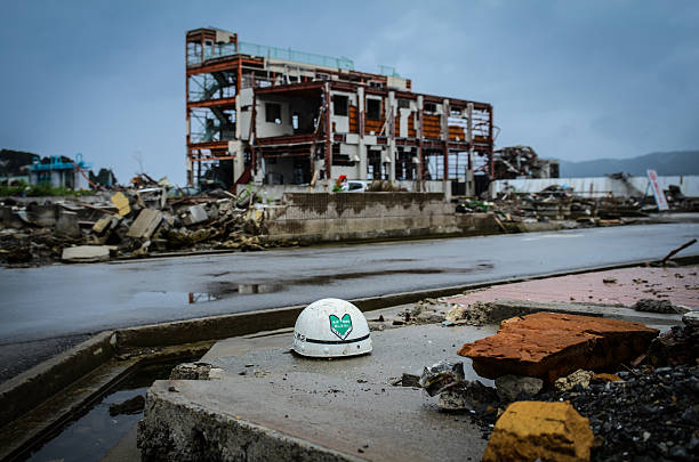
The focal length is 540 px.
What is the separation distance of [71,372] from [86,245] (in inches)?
489

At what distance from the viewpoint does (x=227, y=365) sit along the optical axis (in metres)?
4.41

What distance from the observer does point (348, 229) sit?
18.4 meters

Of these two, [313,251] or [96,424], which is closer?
[96,424]

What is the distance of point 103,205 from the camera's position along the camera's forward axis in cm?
2028

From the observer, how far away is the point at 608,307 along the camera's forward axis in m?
5.34

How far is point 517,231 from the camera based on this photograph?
78.7 feet

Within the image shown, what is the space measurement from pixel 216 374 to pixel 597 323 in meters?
2.66

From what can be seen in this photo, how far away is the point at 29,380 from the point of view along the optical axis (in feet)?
12.7

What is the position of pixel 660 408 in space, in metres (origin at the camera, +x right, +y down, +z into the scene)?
(1.37, 0.79, 2.37)

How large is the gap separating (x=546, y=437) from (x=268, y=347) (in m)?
3.37

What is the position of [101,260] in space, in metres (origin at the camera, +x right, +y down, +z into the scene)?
(-6.41, 0.77, 13.85)

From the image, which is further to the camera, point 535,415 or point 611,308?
point 611,308

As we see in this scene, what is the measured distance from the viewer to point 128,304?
23.9 ft

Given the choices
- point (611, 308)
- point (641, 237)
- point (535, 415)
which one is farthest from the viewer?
point (641, 237)

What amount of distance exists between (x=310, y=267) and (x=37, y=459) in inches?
318

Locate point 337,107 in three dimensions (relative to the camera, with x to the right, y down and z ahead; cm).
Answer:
(-103, -1062, 4619)

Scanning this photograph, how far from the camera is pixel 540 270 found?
10008 mm

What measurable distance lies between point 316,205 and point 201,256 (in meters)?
4.39

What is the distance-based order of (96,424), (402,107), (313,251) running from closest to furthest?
(96,424), (313,251), (402,107)

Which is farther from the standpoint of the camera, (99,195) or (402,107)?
(402,107)

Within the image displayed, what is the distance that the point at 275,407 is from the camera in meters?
3.01

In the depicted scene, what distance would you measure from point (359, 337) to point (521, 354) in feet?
6.00
